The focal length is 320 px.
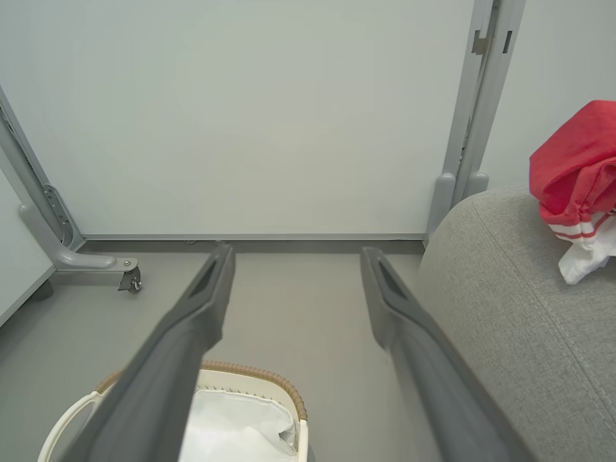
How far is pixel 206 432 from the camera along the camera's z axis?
1.484 ft

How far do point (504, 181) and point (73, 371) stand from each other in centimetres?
98.1

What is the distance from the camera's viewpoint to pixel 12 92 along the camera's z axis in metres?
0.624

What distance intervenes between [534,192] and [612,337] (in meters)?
0.131

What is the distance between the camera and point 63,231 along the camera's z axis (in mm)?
813

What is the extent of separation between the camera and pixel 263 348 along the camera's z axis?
626mm

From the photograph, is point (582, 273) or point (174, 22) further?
point (174, 22)

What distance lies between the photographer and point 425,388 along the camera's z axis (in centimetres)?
6.5

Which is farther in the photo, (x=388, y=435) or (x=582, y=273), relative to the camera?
(x=388, y=435)

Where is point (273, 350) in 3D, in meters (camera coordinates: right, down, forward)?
(-0.070, 0.238, 0.623)

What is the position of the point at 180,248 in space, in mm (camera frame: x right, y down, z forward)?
(-375, 53, 906)

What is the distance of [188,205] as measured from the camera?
2.535ft

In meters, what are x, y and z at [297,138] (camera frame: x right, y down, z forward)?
(-0.023, -0.196, 0.666)

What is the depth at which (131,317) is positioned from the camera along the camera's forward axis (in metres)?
0.702

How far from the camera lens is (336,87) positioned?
608 millimetres

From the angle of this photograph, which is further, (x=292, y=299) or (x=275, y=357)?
(x=292, y=299)

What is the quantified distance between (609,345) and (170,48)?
28.65 inches

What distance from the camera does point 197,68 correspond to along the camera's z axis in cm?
59.3

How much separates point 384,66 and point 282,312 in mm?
534

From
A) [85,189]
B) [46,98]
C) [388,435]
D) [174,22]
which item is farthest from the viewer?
[85,189]

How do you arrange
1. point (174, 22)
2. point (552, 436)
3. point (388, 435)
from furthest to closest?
point (174, 22)
point (388, 435)
point (552, 436)

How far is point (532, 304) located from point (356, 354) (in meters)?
0.379

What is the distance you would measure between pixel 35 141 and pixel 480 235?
0.931m
